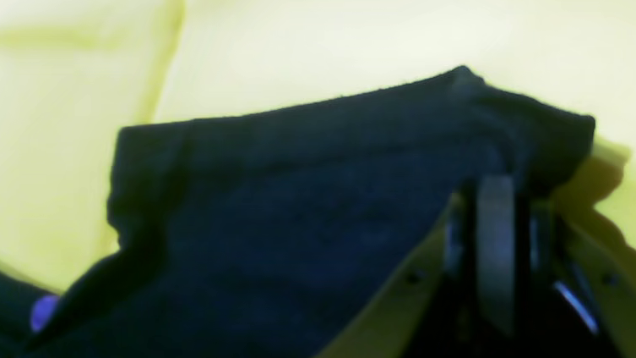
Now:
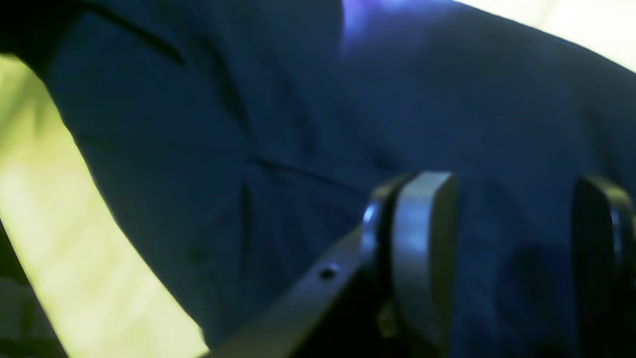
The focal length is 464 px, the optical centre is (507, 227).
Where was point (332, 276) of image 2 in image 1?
on the gripper
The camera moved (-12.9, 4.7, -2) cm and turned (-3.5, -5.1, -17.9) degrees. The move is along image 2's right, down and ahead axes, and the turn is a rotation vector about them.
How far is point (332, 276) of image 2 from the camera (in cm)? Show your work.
In image 1: it moves with the camera, so can't triangulate
Depth by eye ~ 8.4 cm
